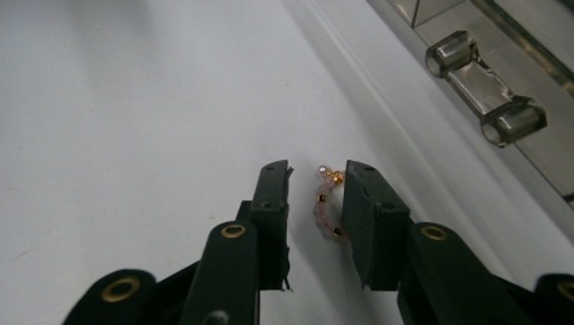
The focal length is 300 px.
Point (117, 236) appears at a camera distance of 5.0 in.
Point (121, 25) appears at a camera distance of 6.8 in.
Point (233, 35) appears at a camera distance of 6.1 in.
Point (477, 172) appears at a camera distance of 4.4 in.
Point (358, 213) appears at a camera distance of 3.2 in.
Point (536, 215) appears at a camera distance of 4.1 in.
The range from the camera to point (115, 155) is 5.6 in.
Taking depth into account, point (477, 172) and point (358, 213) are 2.5 in apart.
